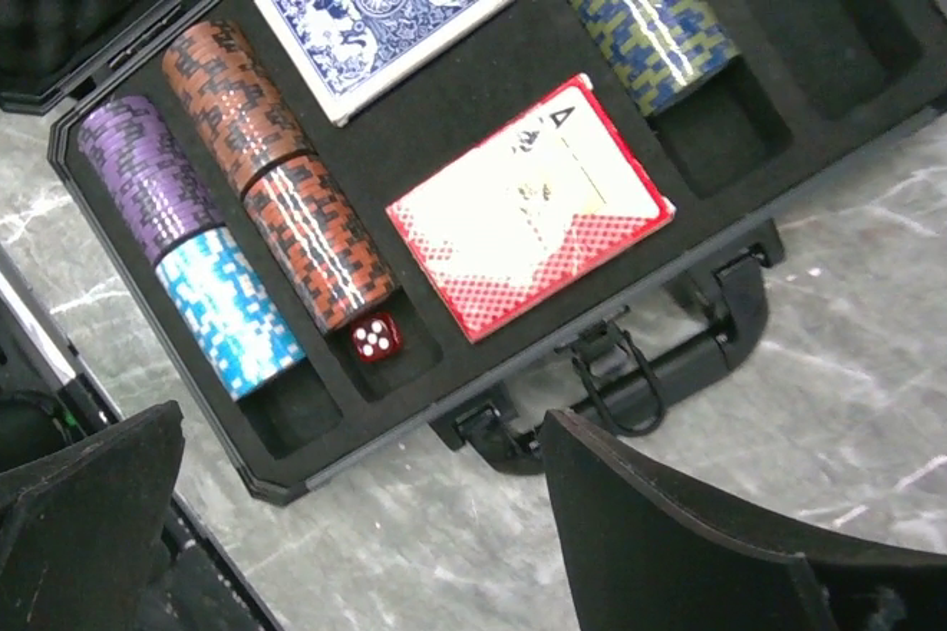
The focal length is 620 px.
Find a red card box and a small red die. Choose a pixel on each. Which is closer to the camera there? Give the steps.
Red card box: pixel (543, 201), depth ≈ 24.1 cm
Small red die: pixel (373, 333), depth ≈ 27.1 cm
Compare the depths: 24.1 < 27.1
Answer: red card box
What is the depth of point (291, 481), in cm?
28.0
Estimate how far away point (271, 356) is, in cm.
26.3
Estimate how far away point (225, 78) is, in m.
0.255
